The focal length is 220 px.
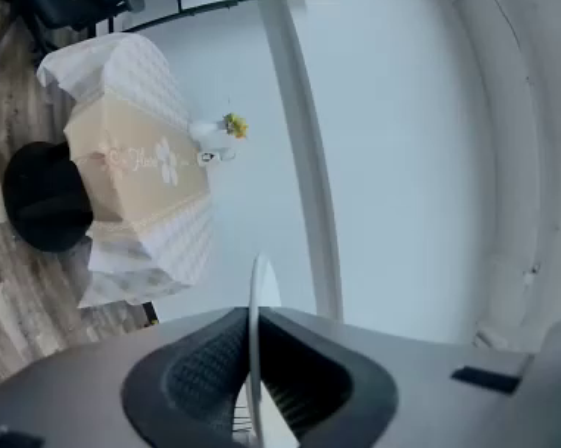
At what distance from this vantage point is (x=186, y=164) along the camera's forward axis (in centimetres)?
85.7

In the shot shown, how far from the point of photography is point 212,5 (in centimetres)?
78.2

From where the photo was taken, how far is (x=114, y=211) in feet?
1.216

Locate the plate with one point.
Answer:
(256, 304)

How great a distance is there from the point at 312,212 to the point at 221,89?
0.921 m

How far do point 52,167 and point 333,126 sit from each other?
146.5 cm

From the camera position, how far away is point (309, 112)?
119.0 centimetres

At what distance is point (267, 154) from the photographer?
123.3cm

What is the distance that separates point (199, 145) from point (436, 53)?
5.529ft

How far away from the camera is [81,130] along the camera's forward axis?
0.976ft

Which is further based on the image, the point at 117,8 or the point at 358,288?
the point at 358,288

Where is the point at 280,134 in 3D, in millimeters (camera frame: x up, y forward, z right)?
(516, 1223, 8)

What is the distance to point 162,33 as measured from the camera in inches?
39.01

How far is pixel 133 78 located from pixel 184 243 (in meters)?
0.535

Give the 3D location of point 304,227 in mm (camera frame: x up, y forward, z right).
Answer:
(-23, 1332, 141)

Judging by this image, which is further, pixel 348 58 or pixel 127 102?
pixel 348 58

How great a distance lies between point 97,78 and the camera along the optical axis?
31.1 cm
